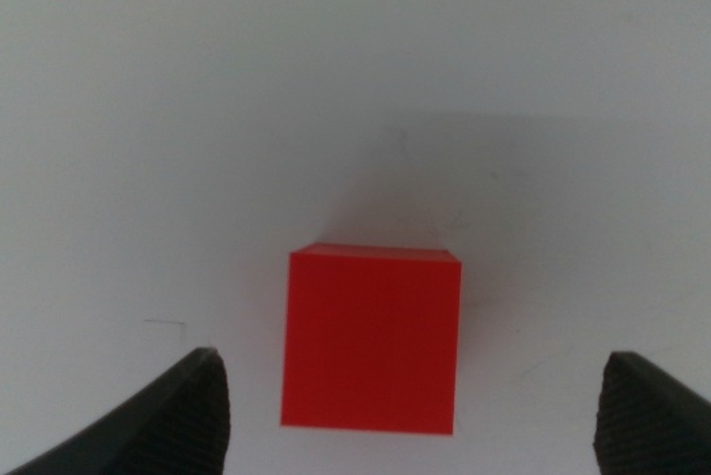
Question: Could you estimate how far the red cube is from the fingertips of the gripper? Tell me briefly.
Answer: About 5.5 cm straight-line.

